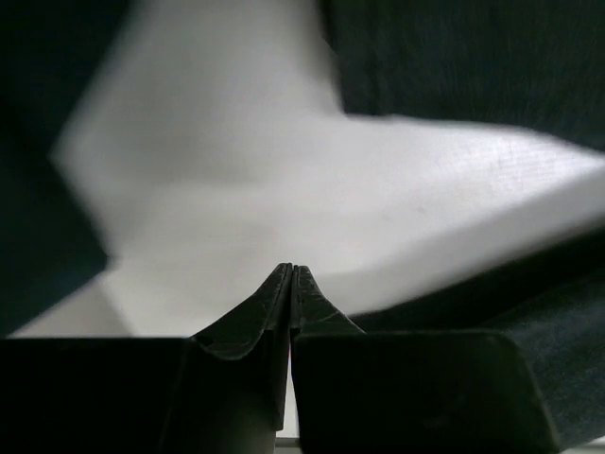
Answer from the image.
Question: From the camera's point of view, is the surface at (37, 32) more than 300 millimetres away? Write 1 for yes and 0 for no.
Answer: 0

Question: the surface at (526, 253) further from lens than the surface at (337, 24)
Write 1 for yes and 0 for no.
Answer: 1

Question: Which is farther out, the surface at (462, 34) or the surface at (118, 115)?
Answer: the surface at (118, 115)

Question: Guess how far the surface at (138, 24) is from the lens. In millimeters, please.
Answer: 151 millimetres

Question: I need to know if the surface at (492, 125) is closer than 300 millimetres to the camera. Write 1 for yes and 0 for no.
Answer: 1

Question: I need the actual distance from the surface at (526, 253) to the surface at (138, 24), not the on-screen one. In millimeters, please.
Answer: 209 millimetres

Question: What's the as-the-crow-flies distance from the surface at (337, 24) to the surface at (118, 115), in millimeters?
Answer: 109 millimetres

